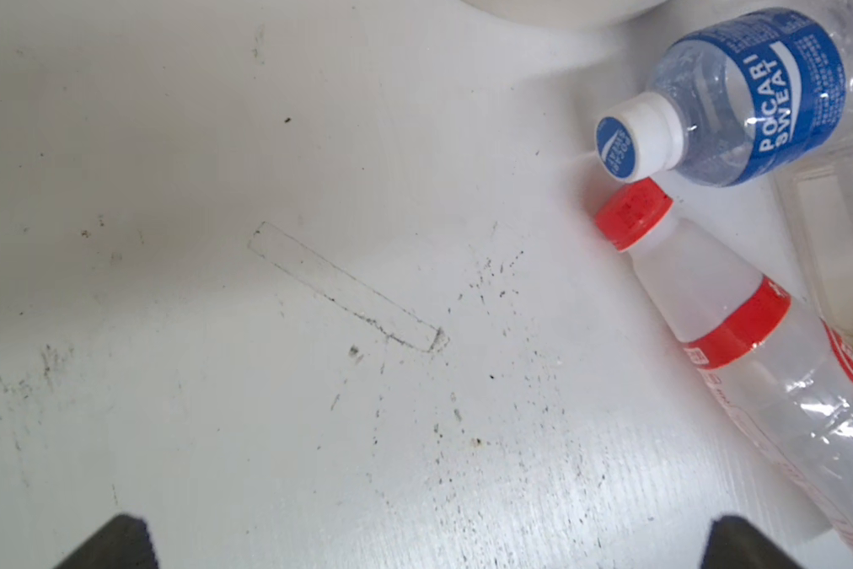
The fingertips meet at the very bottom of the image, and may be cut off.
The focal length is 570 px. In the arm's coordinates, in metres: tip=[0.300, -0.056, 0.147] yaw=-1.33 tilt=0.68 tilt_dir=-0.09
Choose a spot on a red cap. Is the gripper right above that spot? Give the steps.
Red cap: pixel (637, 205)
Going straight down, the gripper lands at: (346, 422)
Gap right in the picture ≈ 0.114 m
Gap up in the picture ≈ 0.080 m
Picture right, in the arm's axes = (cos(yaw), sin(yaw)) = (cos(-1.33), sin(-1.33)) = (0.238, -0.971)
Picture up, in the arm's axes = (-sin(yaw), cos(yaw)) = (0.971, 0.238)
Move = gap right * picture right + gap up * picture up = 0.114 * (0.238, -0.971) + 0.080 * (0.971, 0.238) = (0.105, -0.092) m
Goal = tip + move = (0.300, -0.056) + (0.105, -0.092) = (0.405, -0.148) m
Distance to move = sqrt(0.105^2 + (-0.092)^2) = 0.140 m
Lined up (within 0.02 m)? 0.140 >= 0.02, so no
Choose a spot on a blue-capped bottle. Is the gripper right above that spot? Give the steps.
Blue-capped bottle: pixel (778, 83)
Going straight down, the gripper lands at: (346, 422)
Gap right in the picture ≈ 0.151 m
Gap up in the picture ≈ 0.117 m
Picture right, in the arm's axes = (cos(yaw), sin(yaw)) = (cos(-1.33), sin(-1.33)) = (0.238, -0.971)
Picture up, in the arm's axes = (-sin(yaw), cos(yaw)) = (0.971, 0.238)
Move = gap right * picture right + gap up * picture up = 0.151 * (0.238, -0.971) + 0.117 * (0.971, 0.238) = (0.150, -0.119) m
Goal = tip + move = (0.300, -0.056) + (0.150, -0.119) = (0.450, -0.175) m
Distance to move = sqrt(0.150^2 + (-0.119)^2) = 0.191 m
Lined up (within 0.02 m)? 0.191 >= 0.02, so no
